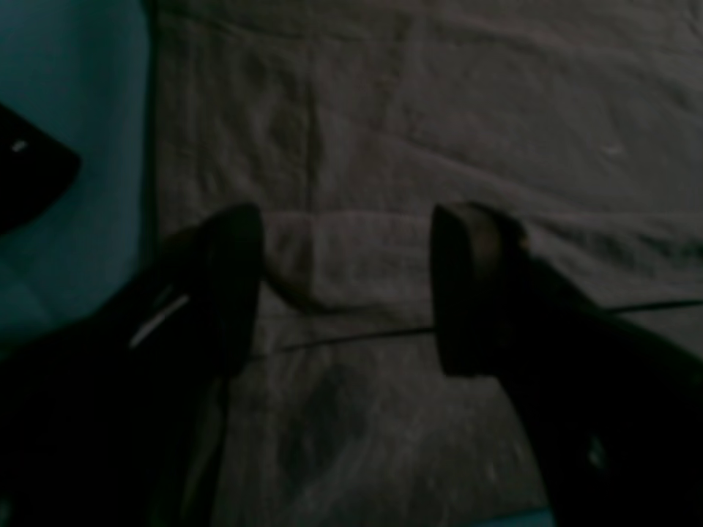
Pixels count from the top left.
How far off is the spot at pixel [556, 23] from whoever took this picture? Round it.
I'd estimate 23 cm.
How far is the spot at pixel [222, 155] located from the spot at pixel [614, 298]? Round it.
I'd say 19 cm.
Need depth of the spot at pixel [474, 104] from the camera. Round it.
20 cm.
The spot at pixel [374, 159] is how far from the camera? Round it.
The spot at pixel [374, 159] sits about 19 cm away.
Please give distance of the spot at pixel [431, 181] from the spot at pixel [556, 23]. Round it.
I'd say 13 cm.
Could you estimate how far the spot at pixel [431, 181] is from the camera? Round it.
Roughly 19 cm.
